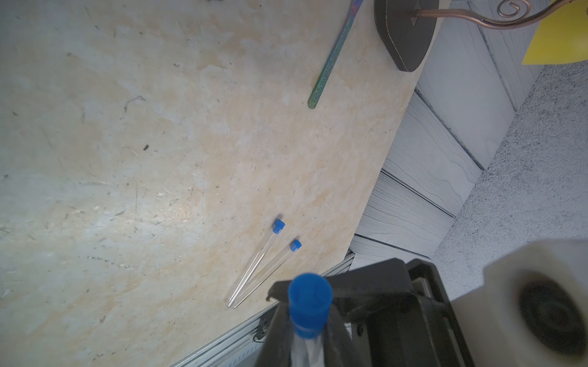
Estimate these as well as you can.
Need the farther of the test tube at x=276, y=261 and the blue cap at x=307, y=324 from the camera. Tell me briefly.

I'd go with the test tube.

